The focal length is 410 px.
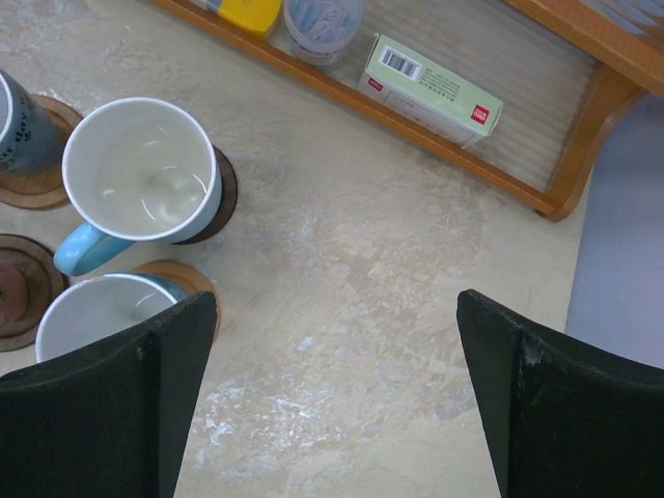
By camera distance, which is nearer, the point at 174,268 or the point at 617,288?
the point at 174,268

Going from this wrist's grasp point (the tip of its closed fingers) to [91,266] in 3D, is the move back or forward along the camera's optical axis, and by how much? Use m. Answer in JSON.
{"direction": "forward", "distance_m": 0.094}

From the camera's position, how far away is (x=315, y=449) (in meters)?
0.352

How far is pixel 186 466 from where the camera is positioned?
333 millimetres

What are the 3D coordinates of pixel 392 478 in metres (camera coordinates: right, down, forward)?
(0.048, 0.201, 0.363)

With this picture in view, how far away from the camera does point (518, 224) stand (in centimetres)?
39.2

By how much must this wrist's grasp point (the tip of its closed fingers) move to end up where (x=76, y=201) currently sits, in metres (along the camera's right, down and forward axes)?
(-0.144, -0.045, 0.073)

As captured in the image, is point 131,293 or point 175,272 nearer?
point 131,293

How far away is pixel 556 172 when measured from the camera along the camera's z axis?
39.1 centimetres

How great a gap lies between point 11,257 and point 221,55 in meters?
0.233

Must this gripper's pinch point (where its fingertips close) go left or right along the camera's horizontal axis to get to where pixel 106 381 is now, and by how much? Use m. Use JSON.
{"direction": "left", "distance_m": 0.045}

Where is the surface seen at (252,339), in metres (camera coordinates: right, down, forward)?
(-0.073, 0.072, 0.345)

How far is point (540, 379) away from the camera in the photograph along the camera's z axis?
0.089 meters

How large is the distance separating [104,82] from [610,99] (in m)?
0.440

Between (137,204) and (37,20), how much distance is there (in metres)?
0.173

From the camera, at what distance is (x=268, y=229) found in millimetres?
351

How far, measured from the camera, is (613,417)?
0.065 metres

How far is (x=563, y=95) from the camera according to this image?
40.5cm

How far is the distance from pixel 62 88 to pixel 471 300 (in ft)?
1.182

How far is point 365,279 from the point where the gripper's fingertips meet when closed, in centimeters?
21.6

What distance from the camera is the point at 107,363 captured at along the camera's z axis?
0.083 metres

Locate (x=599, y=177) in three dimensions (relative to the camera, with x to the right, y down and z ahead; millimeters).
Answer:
(282, -83, 436)

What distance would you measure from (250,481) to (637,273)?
15.44 inches

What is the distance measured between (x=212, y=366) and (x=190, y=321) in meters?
0.234

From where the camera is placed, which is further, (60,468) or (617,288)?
(617,288)

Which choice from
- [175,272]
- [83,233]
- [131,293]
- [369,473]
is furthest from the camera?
[369,473]

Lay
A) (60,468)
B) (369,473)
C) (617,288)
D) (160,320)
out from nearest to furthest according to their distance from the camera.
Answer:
(60,468)
(160,320)
(369,473)
(617,288)
